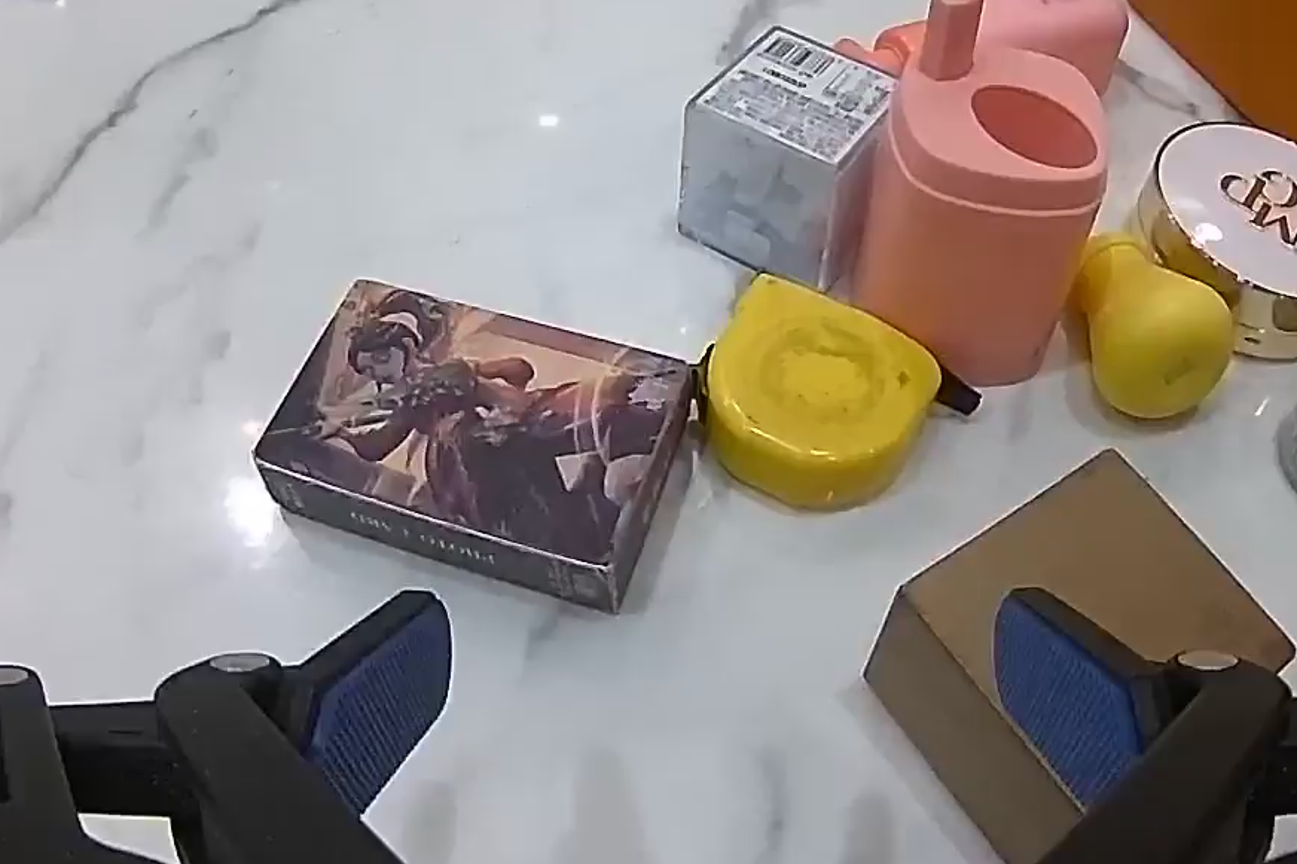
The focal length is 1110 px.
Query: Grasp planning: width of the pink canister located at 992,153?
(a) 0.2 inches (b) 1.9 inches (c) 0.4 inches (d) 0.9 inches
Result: b
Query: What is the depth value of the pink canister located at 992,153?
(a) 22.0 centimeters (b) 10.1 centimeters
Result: a
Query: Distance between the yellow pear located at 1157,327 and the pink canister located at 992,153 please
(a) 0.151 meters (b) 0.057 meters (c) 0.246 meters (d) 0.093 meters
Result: b
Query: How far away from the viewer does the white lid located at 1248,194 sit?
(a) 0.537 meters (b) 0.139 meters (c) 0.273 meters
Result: c
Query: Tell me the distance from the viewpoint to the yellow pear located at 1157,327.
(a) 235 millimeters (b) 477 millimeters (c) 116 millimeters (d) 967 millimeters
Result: a
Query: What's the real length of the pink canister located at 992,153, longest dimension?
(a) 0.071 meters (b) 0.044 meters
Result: a
